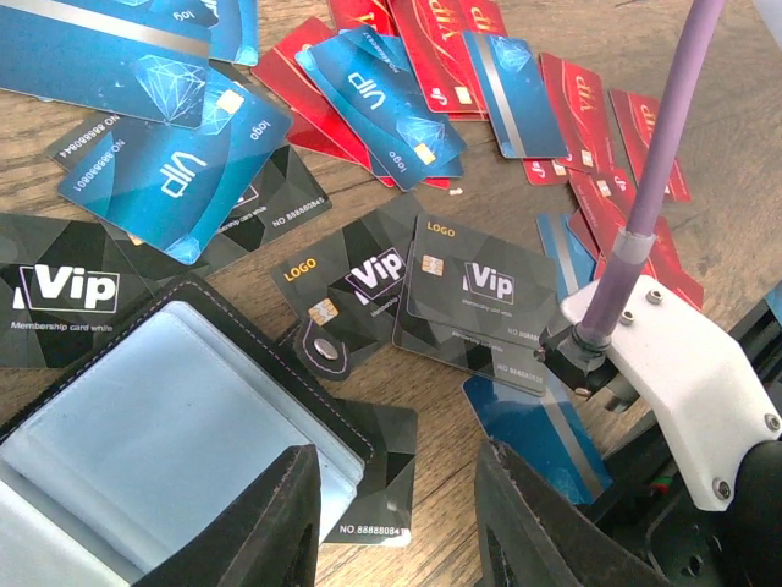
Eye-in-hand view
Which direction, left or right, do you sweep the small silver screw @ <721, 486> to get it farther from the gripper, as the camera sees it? right
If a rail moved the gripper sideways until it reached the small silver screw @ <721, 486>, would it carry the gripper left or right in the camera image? right
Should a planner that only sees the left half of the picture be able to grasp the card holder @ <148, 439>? yes
